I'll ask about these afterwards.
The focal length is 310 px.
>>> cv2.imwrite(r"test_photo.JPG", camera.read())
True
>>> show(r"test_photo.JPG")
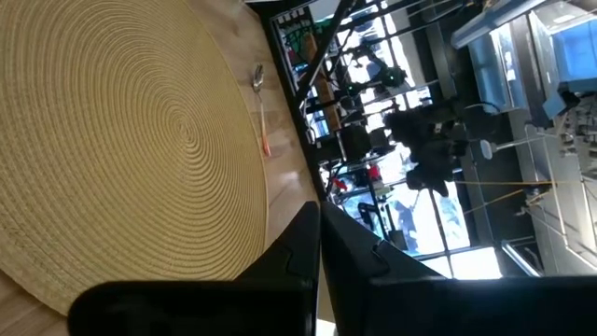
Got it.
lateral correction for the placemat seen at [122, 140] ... Left by 14 centimetres
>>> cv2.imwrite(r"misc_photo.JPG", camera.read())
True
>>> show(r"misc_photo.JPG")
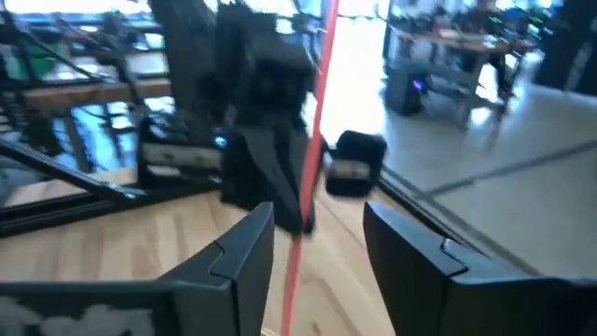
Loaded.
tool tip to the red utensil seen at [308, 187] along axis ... 6 centimetres
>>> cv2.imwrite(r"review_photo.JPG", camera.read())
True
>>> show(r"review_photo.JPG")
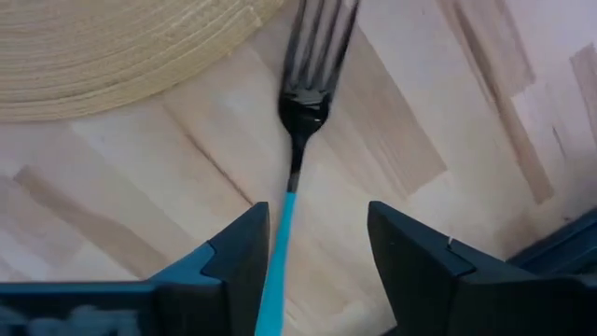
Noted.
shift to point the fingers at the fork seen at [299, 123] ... Left by 1 centimetre, then up by 2 centimetres
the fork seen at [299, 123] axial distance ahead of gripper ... 5 centimetres
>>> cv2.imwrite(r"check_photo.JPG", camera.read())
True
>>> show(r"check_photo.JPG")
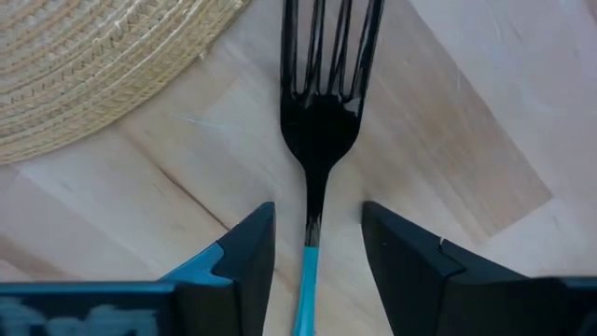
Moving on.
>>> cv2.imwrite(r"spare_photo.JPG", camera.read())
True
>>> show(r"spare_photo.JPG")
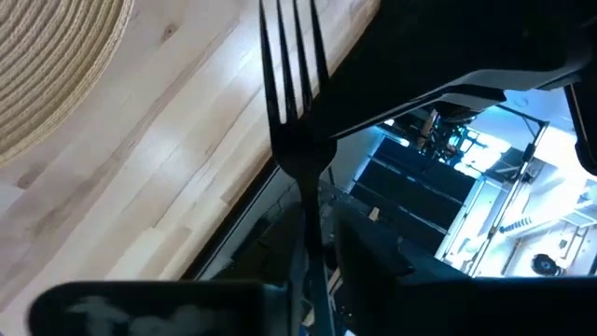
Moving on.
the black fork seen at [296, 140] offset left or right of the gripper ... Left by 1 centimetre
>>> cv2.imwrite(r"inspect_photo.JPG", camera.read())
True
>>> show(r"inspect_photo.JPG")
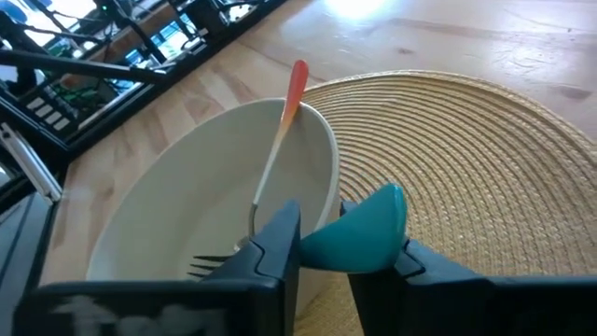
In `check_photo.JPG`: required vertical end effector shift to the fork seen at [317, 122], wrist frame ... Up by 3 centimetres
